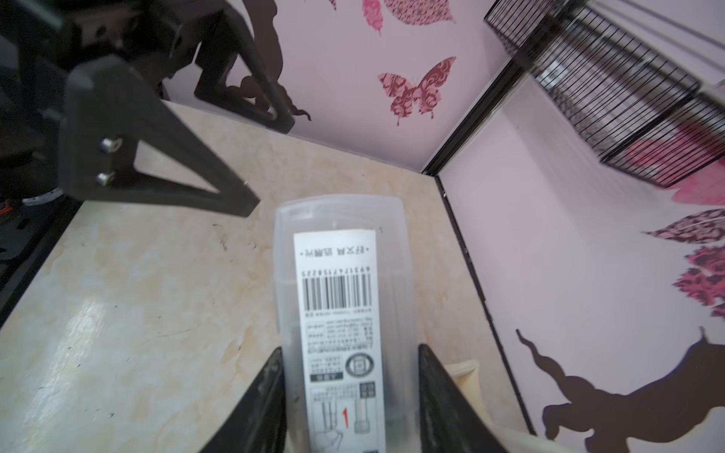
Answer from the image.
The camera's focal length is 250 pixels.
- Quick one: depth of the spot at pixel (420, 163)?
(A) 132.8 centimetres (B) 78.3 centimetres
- B
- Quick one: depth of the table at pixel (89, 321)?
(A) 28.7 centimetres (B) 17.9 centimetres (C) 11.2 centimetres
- A
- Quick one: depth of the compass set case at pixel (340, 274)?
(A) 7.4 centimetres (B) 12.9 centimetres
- A
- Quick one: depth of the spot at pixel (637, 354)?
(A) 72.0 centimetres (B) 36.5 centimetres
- B
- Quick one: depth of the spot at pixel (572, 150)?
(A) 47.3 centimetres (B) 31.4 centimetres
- A
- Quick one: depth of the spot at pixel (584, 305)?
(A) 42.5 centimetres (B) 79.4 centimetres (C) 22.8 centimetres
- A
